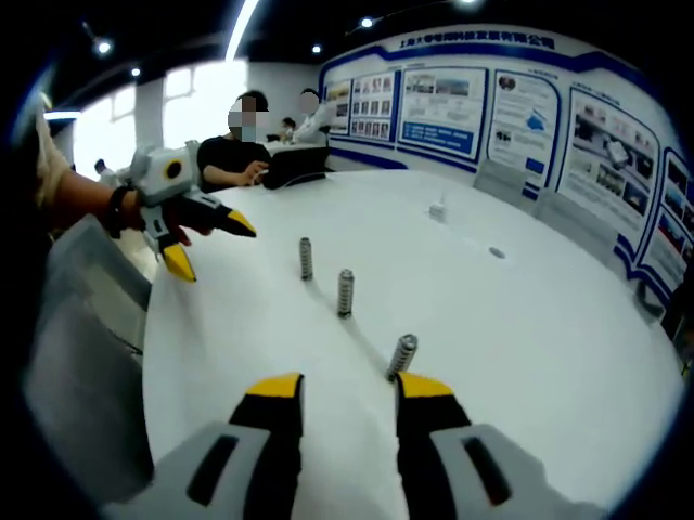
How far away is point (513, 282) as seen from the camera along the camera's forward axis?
319mm

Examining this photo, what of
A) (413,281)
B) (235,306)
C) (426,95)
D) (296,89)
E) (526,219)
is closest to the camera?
(235,306)

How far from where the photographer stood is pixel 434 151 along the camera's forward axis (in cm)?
221.0

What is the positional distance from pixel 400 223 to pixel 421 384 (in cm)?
41.7

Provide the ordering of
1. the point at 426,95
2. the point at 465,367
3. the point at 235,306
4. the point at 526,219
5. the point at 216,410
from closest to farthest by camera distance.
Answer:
the point at 216,410, the point at 465,367, the point at 235,306, the point at 526,219, the point at 426,95

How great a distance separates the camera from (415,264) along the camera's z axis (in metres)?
0.343

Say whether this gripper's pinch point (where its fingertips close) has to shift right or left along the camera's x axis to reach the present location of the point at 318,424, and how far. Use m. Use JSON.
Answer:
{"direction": "left", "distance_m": 0.029}

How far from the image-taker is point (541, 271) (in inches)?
14.15

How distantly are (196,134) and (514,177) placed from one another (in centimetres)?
473.5

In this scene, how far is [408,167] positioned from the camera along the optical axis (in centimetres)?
263.3

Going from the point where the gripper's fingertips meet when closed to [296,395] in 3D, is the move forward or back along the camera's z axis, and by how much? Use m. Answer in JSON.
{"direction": "back", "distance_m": 0.043}

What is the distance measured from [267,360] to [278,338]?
0.091 ft

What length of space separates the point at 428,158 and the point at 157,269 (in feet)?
8.841

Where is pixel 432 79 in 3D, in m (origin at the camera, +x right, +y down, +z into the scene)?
(0.914, -2.114, 1.785)

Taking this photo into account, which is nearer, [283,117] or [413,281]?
[413,281]

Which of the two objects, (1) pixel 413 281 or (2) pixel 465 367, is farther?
(1) pixel 413 281

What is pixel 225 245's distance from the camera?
36.1 cm

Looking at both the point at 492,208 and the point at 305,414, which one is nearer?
the point at 305,414

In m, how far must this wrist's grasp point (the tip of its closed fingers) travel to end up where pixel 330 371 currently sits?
0.076

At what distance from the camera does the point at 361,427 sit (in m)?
0.147

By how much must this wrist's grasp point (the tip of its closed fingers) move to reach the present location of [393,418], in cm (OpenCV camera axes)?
(3.0, 6.1, 2.9)

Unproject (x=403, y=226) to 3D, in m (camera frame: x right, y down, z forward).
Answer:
(0.110, -0.084, 0.457)

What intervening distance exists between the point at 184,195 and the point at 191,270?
0.130 meters

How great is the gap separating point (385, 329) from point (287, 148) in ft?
6.734

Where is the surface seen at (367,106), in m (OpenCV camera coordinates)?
(0.248, -2.437, 2.821)

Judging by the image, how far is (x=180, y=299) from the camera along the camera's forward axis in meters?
0.241

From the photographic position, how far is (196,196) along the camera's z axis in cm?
24.7
